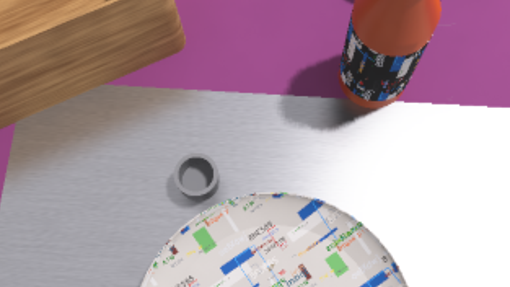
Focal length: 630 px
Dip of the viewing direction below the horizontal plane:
72 deg
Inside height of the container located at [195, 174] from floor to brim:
1.7 cm
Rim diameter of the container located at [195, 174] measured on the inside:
2.6 cm
